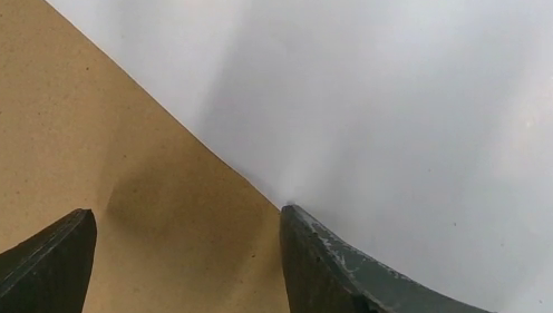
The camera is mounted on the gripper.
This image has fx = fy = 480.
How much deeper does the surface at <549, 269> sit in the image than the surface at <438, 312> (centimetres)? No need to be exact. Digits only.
8
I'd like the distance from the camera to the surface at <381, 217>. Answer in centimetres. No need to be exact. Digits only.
15
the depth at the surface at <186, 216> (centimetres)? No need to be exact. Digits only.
15
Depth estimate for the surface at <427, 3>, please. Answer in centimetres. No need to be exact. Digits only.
14
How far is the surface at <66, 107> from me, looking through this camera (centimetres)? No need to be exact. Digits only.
14
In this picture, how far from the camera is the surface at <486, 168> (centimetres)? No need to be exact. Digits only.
15
